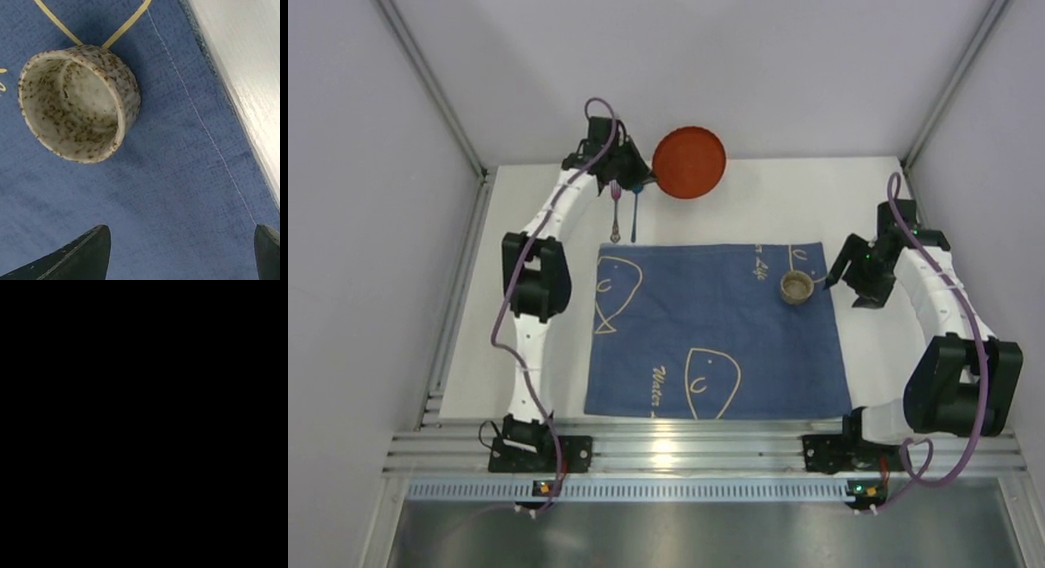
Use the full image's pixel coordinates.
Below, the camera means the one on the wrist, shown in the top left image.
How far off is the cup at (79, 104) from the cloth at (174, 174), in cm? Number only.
8.5
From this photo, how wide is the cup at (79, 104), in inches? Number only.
3.0
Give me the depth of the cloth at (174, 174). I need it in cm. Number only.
25.0
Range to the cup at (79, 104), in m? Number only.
0.235
